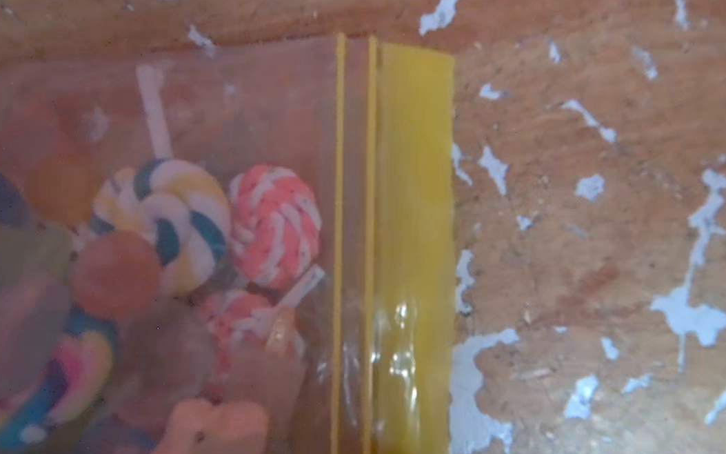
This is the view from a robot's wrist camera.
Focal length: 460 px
What depth does the camera see point (389, 363) at, in mm? Tell me briefly. It's about 101 mm away.
Give me the depth of point (301, 3). (in mm) Tell me briefly. I'd estimate 110 mm.
What's the range from the camera to point (467, 421), in mm? Tell me briefly. Roughly 100 mm.
Depth to point (395, 319), please. (in mm) Tell me briefly. Maybe 101 mm.
Quick one: depth of point (488, 120), in mm? Tell me briefly. It's 105 mm away.
